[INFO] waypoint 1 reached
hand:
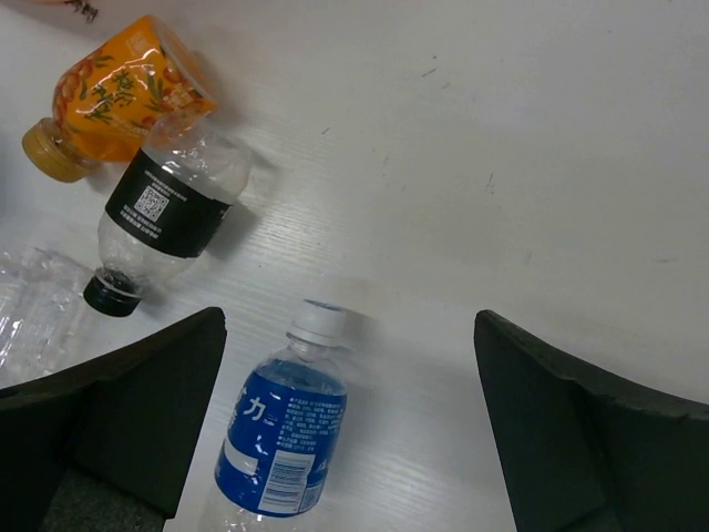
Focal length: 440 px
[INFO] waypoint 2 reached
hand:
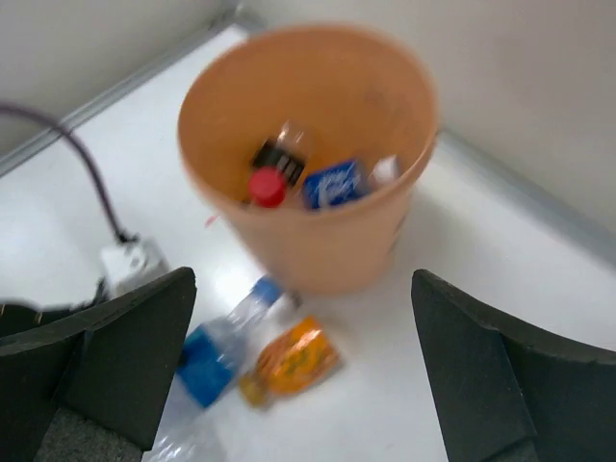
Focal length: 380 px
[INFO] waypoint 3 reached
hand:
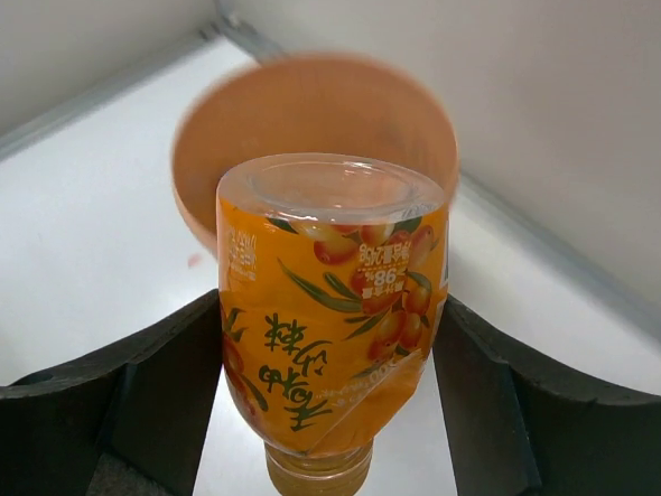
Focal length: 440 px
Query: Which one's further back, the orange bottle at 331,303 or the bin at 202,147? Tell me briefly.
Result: Farther: the bin
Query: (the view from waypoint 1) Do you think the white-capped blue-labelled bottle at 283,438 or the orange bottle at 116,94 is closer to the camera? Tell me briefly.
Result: the white-capped blue-labelled bottle
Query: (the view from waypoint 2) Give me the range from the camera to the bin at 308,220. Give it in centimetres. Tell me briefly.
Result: Depth: 28.6 cm.
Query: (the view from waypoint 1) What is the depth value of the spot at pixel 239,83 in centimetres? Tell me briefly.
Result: Maybe 30.4 cm.
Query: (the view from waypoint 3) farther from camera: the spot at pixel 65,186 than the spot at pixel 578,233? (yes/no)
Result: Yes.
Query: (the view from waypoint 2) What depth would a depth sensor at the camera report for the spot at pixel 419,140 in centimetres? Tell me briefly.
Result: Depth: 36.3 cm.
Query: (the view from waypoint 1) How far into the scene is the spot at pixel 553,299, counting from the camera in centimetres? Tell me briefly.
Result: Depth: 28.3 cm.
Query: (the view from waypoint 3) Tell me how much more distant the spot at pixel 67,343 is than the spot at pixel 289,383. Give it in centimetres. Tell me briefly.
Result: Around 42.2 cm, I think.
